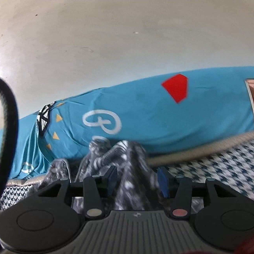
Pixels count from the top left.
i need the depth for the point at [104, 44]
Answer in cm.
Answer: Its depth is about 31.0 centimetres.
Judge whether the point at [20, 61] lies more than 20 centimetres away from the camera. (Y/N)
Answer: Y.
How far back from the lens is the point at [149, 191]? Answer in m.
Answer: The camera is 0.180 metres from the point at [149, 191].
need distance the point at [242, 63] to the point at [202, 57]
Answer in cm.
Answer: They're about 13.3 centimetres apart.
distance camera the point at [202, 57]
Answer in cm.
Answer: That's 30.3 centimetres.
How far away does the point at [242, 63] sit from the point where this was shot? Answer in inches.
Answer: 11.3 inches.
